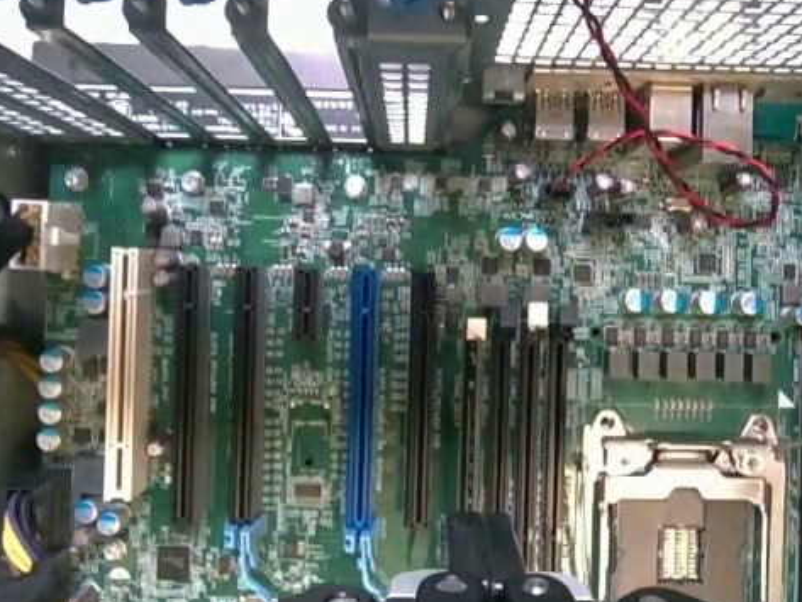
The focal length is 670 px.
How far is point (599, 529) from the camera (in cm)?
23.9
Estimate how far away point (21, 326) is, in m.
0.231
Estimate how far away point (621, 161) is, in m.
0.243
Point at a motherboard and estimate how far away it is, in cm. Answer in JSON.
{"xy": [312, 356], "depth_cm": 24.1}
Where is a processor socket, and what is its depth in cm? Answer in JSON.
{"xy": [685, 518], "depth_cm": 23.9}
